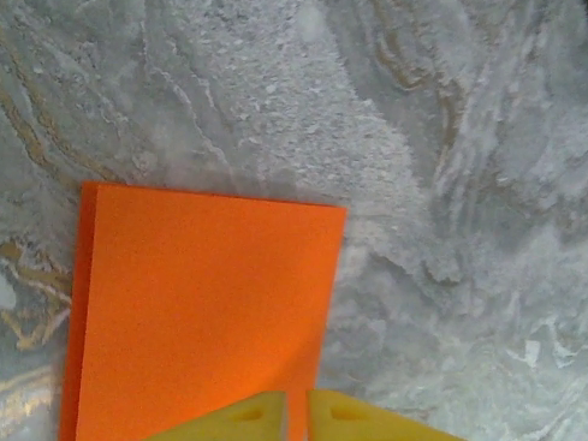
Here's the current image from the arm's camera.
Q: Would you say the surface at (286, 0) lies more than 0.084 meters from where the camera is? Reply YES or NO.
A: YES
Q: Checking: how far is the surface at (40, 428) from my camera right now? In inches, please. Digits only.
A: 5.0
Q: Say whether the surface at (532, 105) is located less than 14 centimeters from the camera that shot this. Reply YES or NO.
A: NO
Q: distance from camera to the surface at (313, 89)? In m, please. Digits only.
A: 0.166
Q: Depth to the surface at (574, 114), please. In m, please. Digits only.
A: 0.311
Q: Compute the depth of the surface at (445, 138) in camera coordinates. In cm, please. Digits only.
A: 22.3
